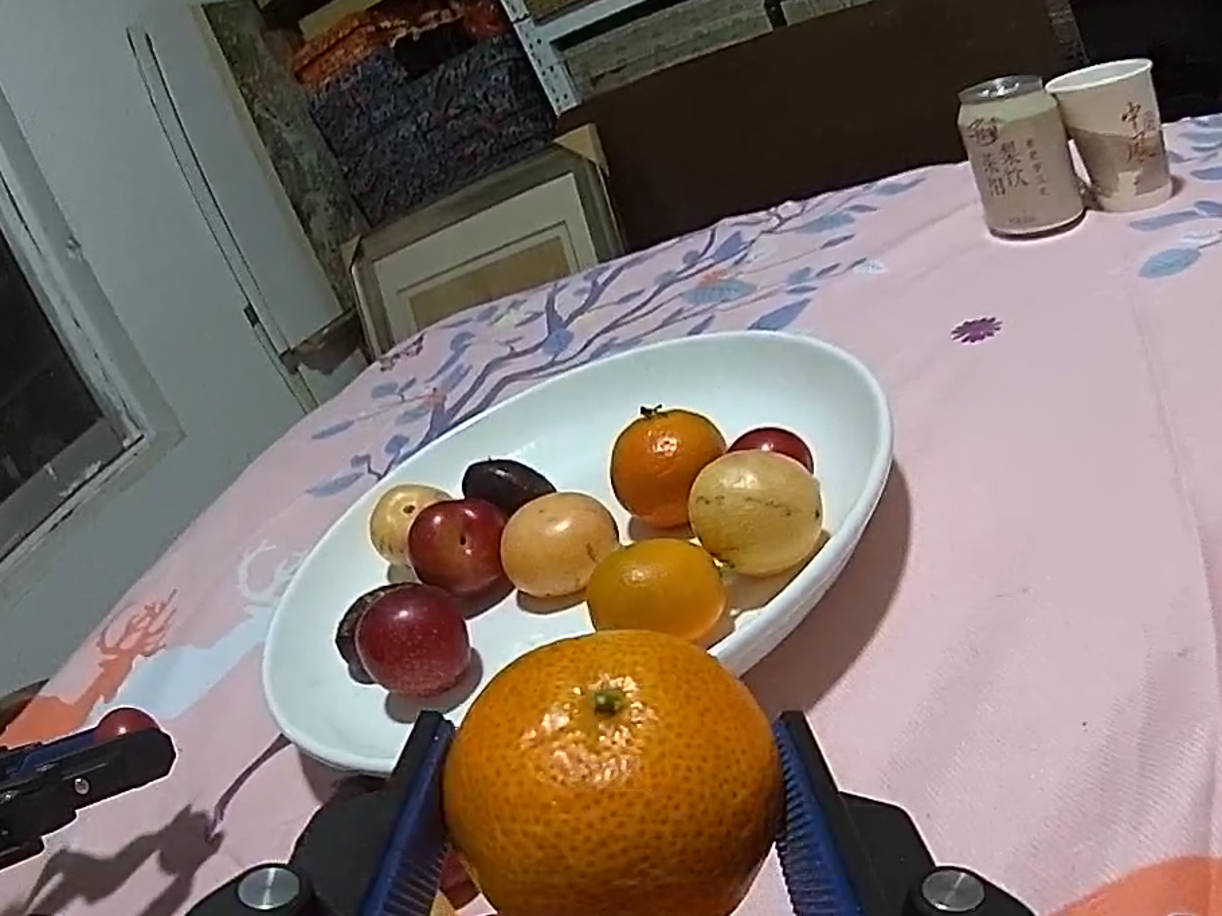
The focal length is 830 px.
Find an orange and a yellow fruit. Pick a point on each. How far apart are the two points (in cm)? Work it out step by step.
Orange: at (613, 781), depth ≈ 9.7 cm
Yellow fruit: at (755, 501), depth ≈ 23.9 cm
Gap across the image ≈ 5.6 cm
Depth gap = 23.9 - 9.7 = 14.2 cm
Distance = √(gap across the image² + depth gap²) = √(5.6² + 14.2²) = 15.3 cm
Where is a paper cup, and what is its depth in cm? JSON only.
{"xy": [1113, 120], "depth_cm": 37.2}
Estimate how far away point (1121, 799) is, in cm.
14.6
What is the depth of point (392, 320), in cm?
169.0
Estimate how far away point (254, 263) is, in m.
1.572
